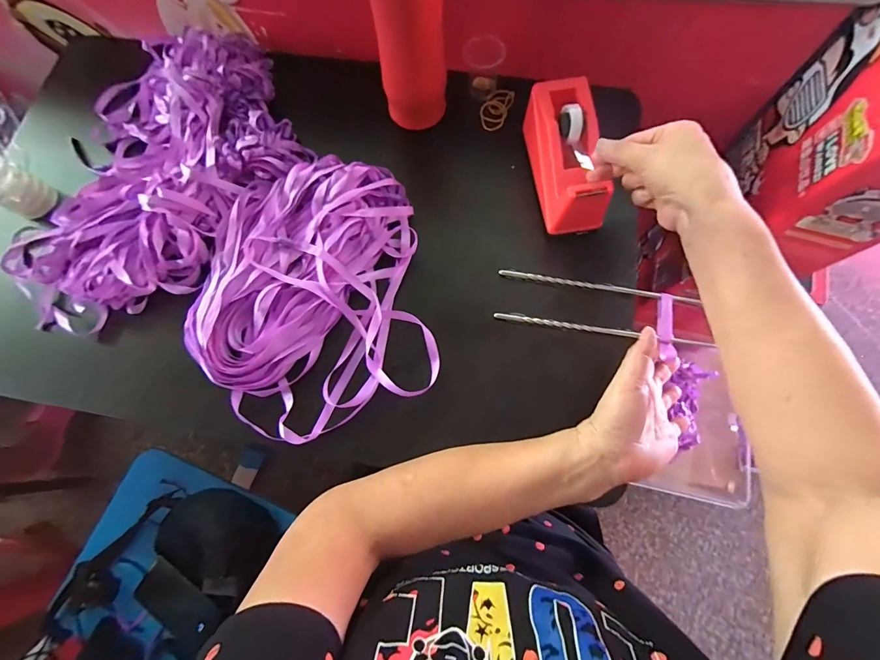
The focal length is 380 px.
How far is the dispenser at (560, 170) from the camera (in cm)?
40.5
